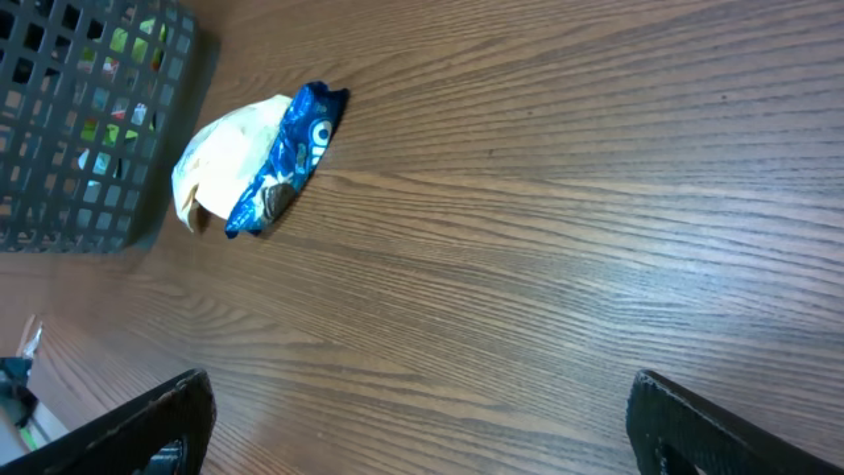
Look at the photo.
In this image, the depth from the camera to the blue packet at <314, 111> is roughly 41.6 centimeters.
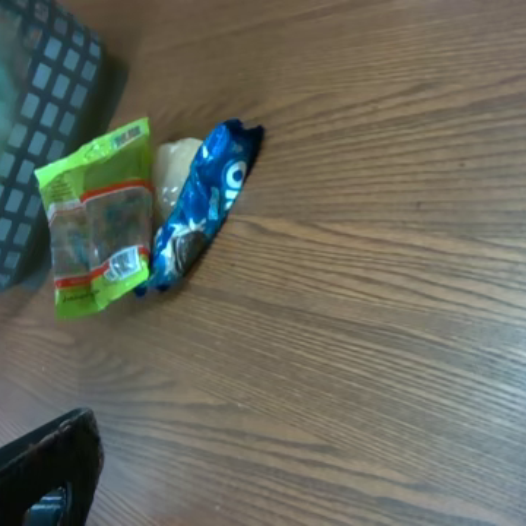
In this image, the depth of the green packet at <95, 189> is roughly 46.4 centimeters.
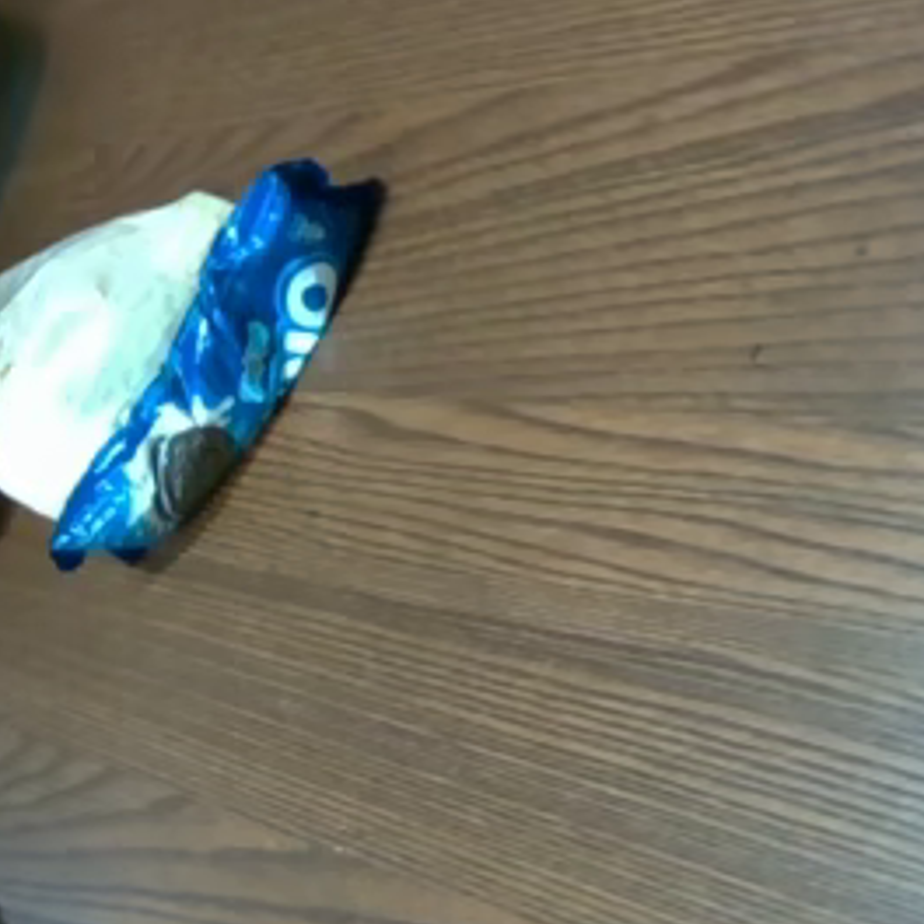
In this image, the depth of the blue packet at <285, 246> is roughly 42.0 centimeters.
